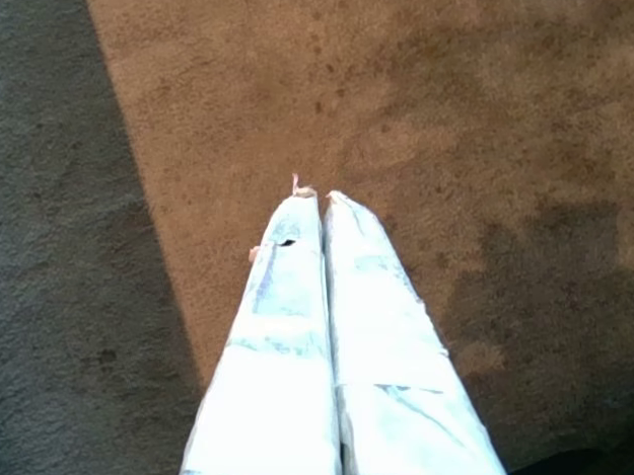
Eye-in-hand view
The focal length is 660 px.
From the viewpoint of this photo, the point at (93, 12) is 501 mm away.
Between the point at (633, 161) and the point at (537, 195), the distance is 80 mm.
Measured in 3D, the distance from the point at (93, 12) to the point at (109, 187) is 138 mm.
